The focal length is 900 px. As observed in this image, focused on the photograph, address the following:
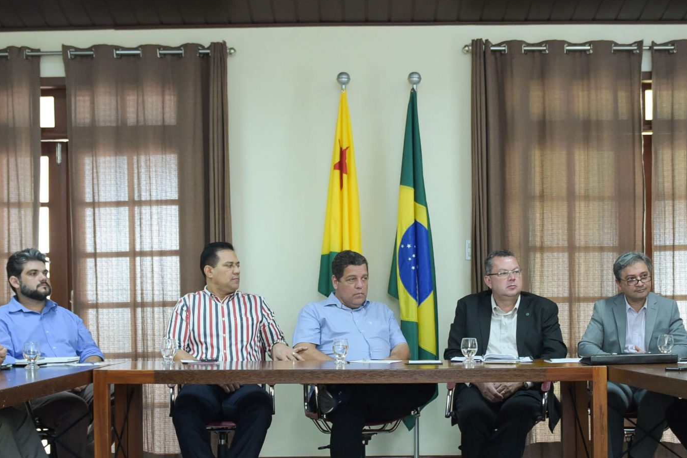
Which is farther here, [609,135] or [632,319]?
[609,135]

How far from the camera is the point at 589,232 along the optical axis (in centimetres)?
496

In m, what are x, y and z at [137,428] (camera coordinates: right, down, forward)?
(-0.91, 0.88, 3.95)

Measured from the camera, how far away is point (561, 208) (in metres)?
4.98

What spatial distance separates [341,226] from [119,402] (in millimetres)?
1673

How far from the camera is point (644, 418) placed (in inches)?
149

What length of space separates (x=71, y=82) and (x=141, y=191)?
0.73 meters

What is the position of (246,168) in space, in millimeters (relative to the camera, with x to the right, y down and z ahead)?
(-551, -342, 5117)

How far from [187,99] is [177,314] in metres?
1.39

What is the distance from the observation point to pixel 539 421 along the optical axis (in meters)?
4.17

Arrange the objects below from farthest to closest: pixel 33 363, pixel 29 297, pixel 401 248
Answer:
1. pixel 401 248
2. pixel 29 297
3. pixel 33 363

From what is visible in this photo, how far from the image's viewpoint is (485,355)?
13.6ft

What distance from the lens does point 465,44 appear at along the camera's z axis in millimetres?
5134

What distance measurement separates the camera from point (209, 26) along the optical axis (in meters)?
5.14

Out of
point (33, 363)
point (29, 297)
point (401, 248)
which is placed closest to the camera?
point (33, 363)

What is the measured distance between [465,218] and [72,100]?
2.30 m

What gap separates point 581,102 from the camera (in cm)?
504

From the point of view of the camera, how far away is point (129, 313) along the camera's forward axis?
498cm

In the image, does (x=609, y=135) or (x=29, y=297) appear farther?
(x=609, y=135)

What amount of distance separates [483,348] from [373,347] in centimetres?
53

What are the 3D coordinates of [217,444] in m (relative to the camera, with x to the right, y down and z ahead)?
(-0.68, 1.16, 4.78)

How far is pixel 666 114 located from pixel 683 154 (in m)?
0.25
